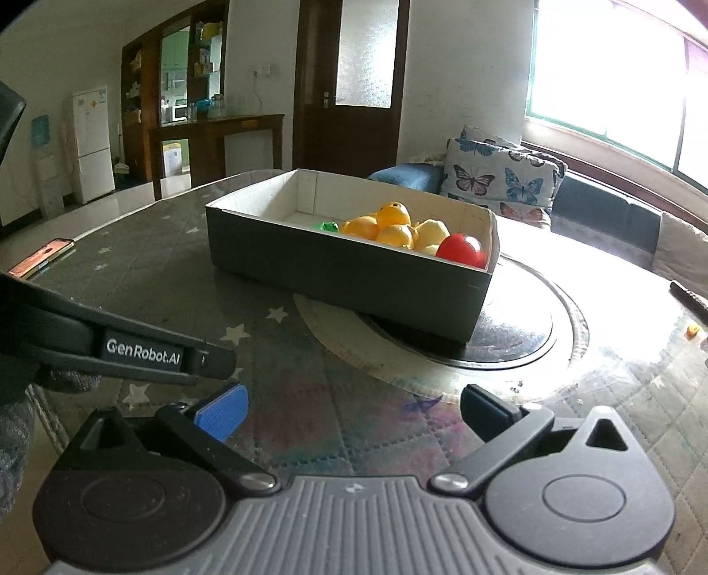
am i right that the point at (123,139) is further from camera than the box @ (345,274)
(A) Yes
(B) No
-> (A) Yes
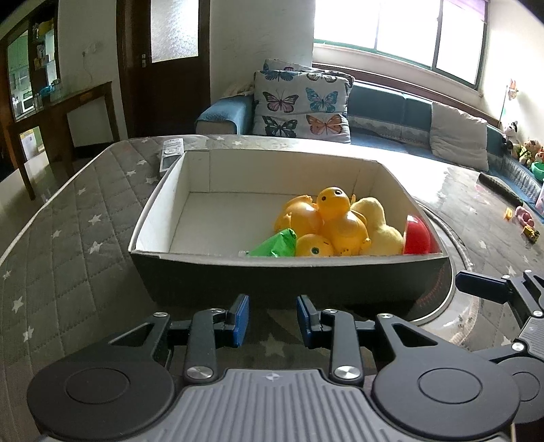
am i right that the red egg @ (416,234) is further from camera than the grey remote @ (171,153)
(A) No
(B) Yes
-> (A) No
